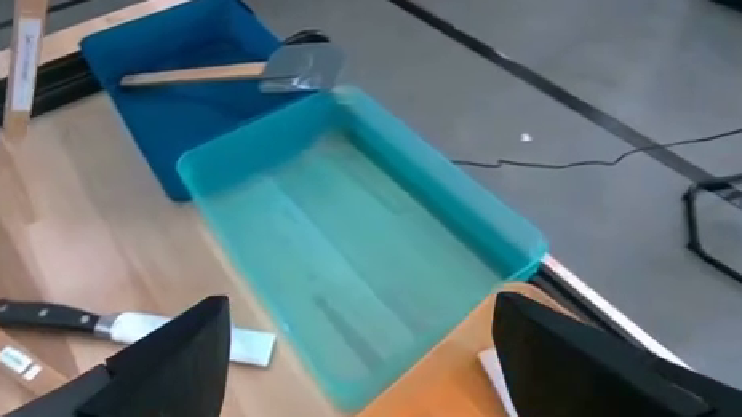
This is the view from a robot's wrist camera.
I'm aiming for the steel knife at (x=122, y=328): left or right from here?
Left
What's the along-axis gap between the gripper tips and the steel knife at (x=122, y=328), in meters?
0.253 m
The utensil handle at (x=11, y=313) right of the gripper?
No
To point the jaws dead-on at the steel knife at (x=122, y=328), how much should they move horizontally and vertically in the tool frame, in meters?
Left: 0.168 m and down: 0.161 m
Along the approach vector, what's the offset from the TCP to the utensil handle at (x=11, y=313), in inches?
10.4 in
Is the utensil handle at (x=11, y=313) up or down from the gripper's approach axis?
Down
